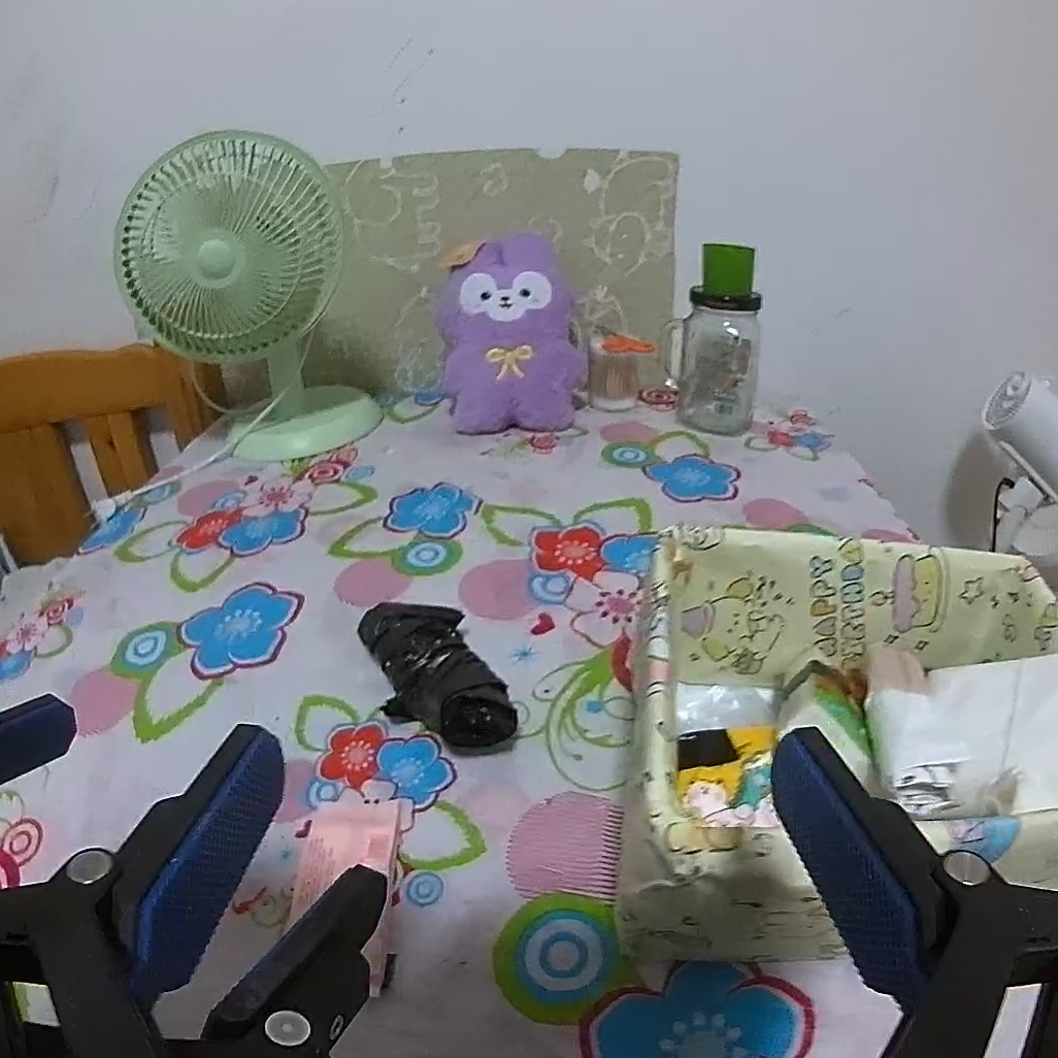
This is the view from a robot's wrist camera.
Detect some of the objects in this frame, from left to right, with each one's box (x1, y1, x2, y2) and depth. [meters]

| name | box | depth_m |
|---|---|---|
| green electric fan | [115, 131, 382, 461] | 0.433 |
| black plastic bag roll | [358, 602, 518, 752] | 0.292 |
| purple plush toy | [435, 233, 585, 433] | 0.585 |
| glass jar | [664, 289, 761, 435] | 0.565 |
| yellow snack package | [676, 724, 778, 827] | 0.229 |

